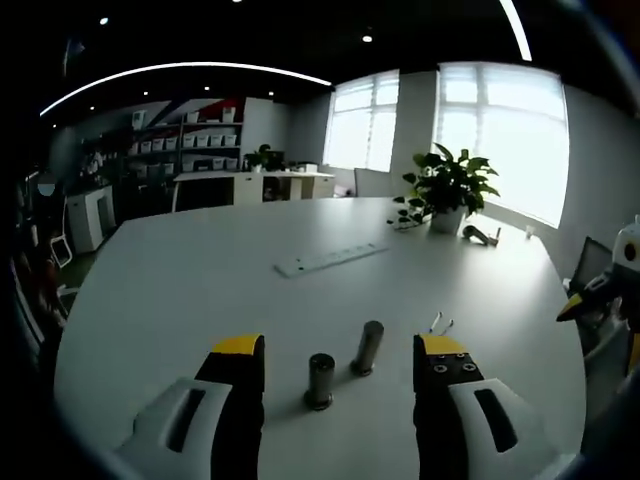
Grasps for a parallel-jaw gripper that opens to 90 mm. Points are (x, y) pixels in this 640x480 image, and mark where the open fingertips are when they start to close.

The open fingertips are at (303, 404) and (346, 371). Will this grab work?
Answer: Yes

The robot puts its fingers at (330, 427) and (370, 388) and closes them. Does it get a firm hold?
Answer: No

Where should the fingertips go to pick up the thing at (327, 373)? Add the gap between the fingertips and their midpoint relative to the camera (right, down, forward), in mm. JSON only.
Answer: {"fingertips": [[287, 377], [351, 384]], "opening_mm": 53, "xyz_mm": [-14, 112, 148]}

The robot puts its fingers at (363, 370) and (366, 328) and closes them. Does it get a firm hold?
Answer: Yes

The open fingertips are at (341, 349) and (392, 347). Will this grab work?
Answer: Yes

